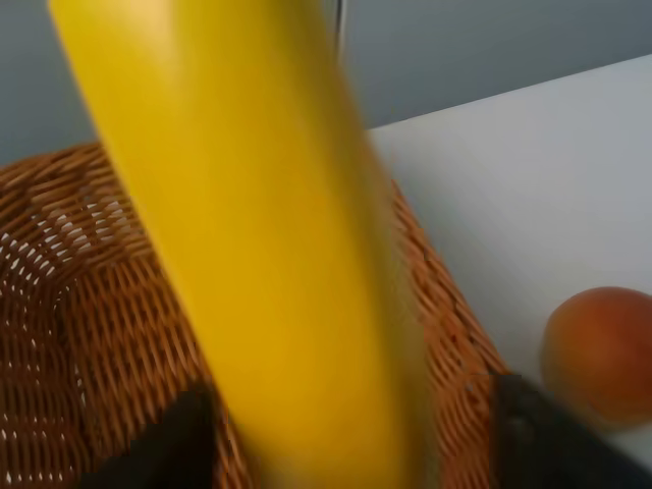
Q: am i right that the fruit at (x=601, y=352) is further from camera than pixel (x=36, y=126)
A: No.
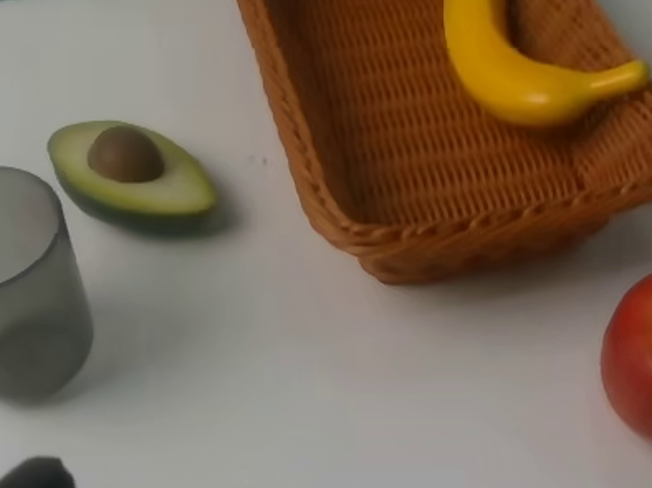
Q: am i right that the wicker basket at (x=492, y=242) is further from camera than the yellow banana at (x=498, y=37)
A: No.
